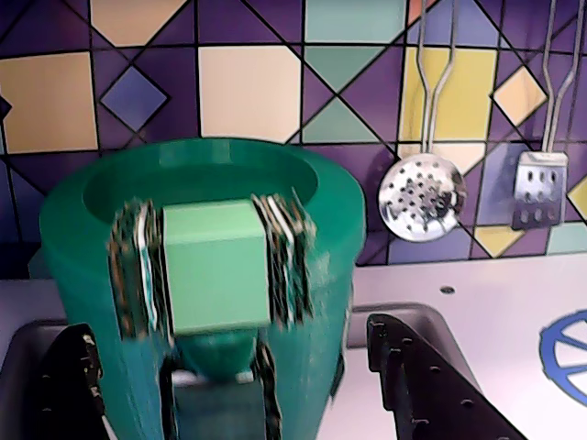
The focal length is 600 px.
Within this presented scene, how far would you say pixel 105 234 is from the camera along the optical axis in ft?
0.56

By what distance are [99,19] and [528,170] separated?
0.25 meters

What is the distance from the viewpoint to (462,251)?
385 millimetres

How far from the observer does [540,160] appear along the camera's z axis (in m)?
0.35

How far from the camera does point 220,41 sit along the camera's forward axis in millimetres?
304

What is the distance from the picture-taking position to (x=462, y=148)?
352 mm

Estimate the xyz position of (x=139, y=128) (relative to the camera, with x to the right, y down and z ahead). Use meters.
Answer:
(-0.093, -0.047, 0.318)

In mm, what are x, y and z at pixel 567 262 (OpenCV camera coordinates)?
(166, 30, 386)

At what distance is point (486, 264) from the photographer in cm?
38.4

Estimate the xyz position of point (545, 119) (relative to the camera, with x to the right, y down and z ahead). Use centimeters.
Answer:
(13.8, -5.8, 35.1)

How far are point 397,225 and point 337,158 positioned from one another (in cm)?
5.1

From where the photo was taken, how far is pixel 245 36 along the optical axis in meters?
0.30

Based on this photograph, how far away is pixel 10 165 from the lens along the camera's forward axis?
12.53 inches

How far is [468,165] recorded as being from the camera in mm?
357

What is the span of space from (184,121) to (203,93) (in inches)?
0.71

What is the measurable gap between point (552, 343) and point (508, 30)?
173 mm

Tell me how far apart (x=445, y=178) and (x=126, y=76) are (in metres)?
0.18
